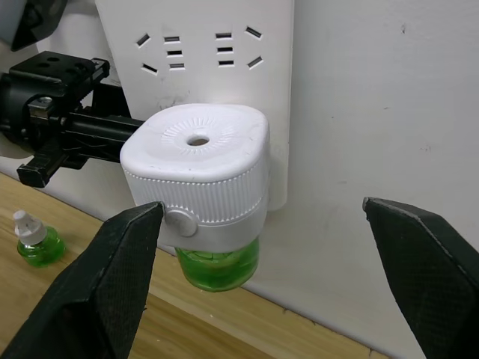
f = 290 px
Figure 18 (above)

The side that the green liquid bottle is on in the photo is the left.
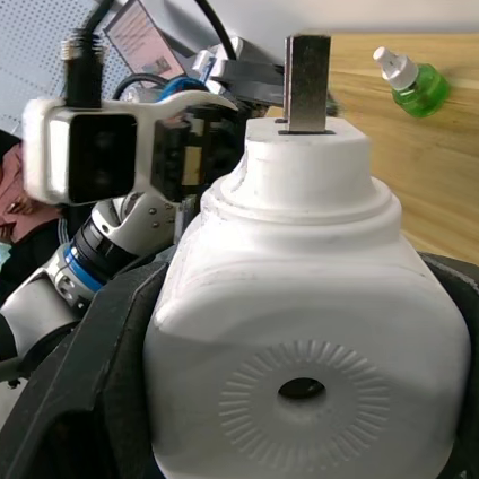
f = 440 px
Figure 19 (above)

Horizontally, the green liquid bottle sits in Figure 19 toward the right.
